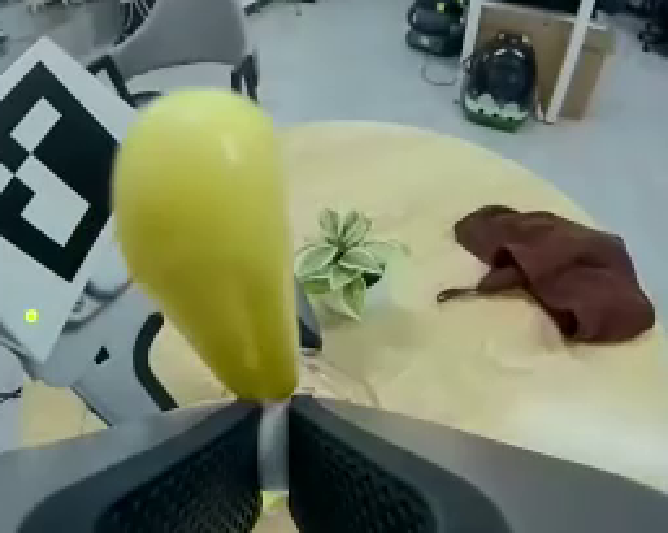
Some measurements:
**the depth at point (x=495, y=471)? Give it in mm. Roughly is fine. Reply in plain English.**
It's about 73 mm away.

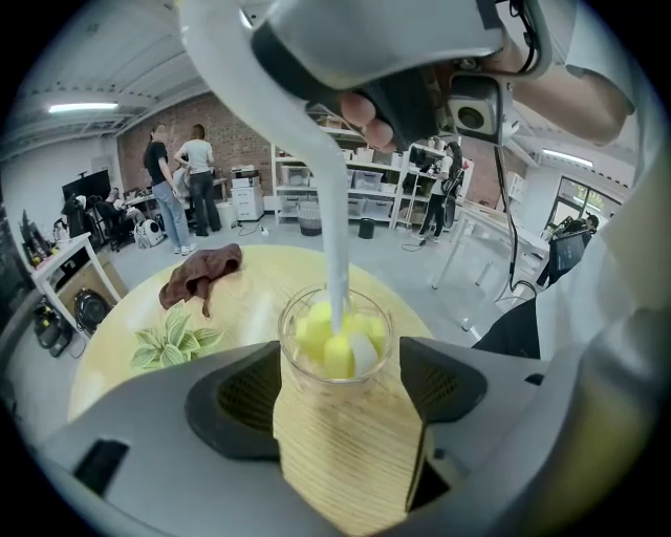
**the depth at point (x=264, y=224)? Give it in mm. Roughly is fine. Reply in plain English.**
It's about 2415 mm away.

